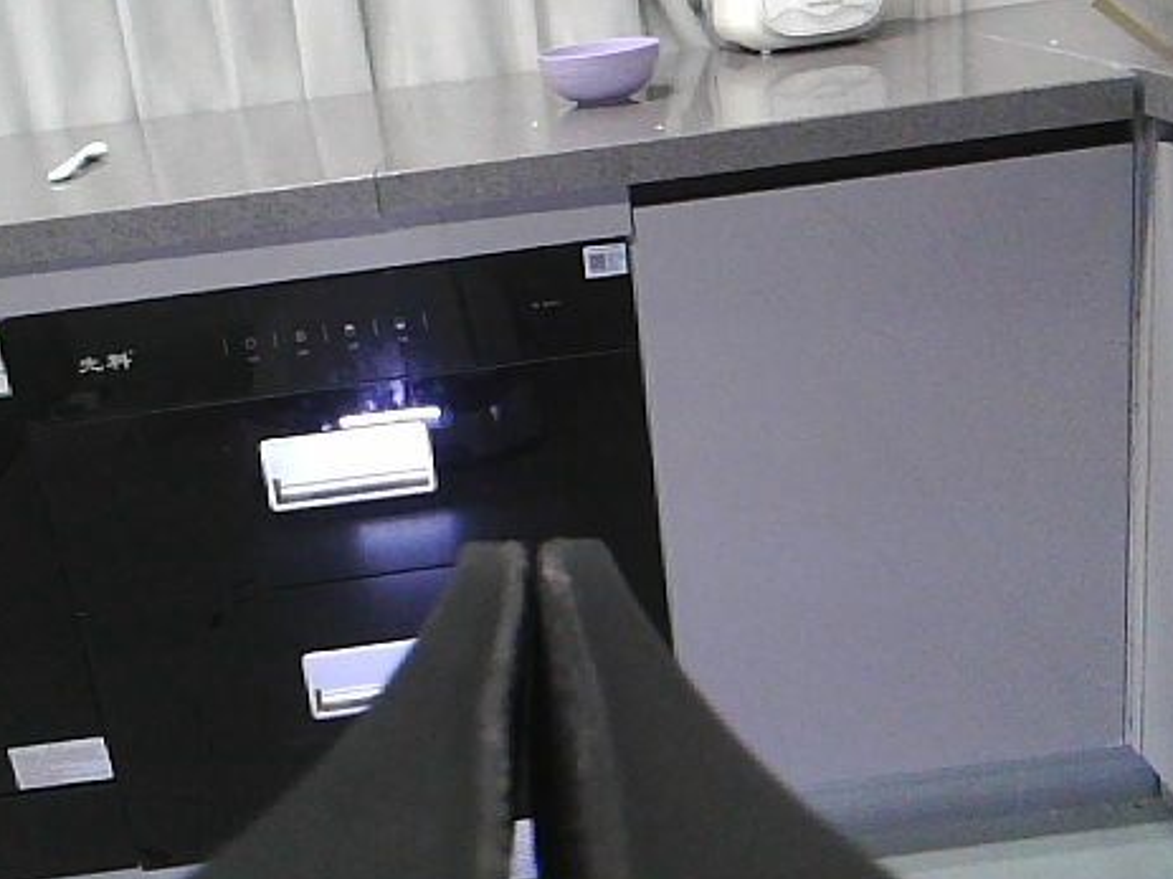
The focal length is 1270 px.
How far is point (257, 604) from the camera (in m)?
1.282
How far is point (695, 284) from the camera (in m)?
1.187
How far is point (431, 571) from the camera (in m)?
1.277
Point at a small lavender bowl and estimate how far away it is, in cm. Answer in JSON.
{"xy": [606, 69], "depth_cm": 130.9}
